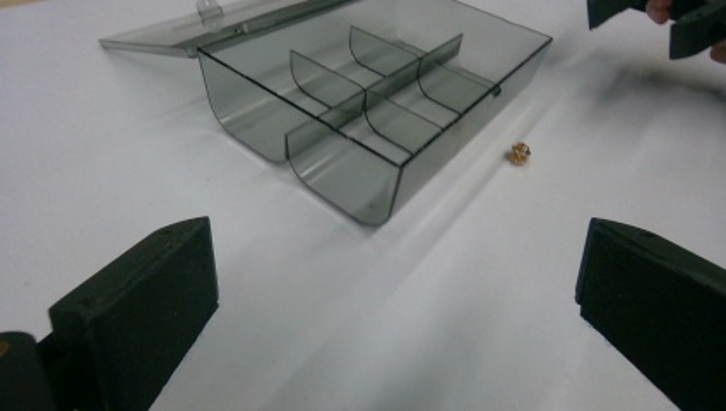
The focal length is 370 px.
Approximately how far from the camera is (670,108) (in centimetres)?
29.3

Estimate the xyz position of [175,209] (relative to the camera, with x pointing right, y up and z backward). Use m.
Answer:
(-0.087, -0.002, -0.172)

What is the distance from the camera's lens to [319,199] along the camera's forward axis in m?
0.19

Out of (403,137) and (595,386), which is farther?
(403,137)

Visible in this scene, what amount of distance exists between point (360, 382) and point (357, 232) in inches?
2.64

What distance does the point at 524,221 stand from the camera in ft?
0.63

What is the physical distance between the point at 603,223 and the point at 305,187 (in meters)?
0.14

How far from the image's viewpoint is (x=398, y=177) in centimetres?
14.4

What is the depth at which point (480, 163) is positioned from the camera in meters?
0.22

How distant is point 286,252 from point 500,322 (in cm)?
9.5

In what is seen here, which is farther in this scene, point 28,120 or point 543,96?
point 543,96

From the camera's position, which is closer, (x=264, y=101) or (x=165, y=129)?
(x=264, y=101)

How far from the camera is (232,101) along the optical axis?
185 millimetres

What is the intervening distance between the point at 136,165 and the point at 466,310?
0.17 metres

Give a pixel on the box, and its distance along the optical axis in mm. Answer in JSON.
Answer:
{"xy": [368, 95], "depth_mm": 211}

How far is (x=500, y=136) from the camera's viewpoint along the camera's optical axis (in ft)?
0.79

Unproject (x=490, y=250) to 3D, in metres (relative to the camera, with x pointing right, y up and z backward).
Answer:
(0.061, -0.021, -0.177)

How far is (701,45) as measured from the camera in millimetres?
264
